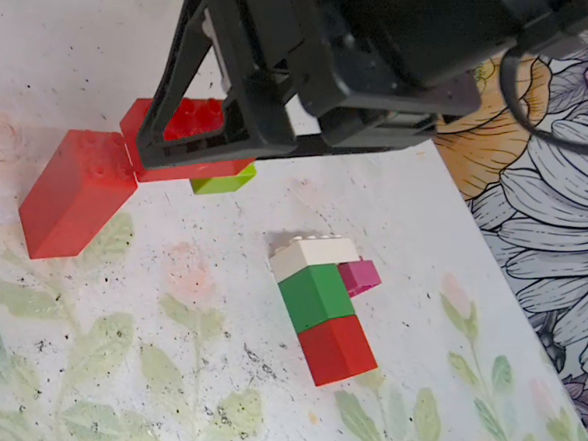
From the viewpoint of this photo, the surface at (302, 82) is 6.7in away.
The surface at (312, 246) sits 16.5in from the camera.
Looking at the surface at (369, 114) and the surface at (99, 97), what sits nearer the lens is the surface at (369, 114).
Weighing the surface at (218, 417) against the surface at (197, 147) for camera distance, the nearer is the surface at (197, 147).
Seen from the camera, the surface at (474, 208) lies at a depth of 32.0in.
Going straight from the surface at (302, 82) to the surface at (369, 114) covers 1.3in.
